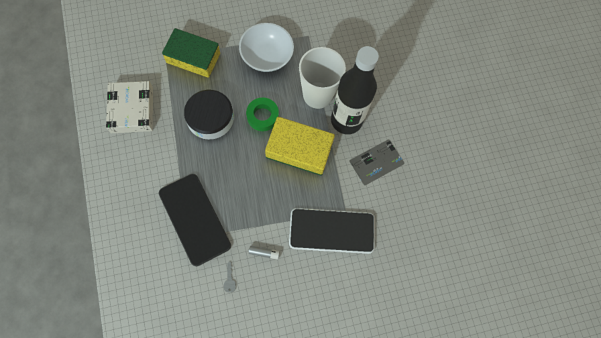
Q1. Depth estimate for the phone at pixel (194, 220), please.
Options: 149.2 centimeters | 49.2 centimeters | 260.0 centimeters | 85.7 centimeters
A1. 85.7 centimeters

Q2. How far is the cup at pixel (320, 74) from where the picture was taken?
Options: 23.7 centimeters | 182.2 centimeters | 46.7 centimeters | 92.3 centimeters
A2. 92.3 centimeters

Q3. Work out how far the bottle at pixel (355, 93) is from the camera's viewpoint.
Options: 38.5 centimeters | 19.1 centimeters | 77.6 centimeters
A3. 77.6 centimeters

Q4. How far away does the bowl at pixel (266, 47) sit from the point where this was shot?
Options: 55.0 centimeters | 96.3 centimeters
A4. 96.3 centimeters

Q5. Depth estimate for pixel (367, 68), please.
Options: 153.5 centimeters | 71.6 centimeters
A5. 71.6 centimeters

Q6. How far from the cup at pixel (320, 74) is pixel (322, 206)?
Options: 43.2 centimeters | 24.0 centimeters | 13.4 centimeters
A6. 24.0 centimeters

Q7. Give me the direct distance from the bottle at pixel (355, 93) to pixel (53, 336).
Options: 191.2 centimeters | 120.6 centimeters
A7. 120.6 centimeters

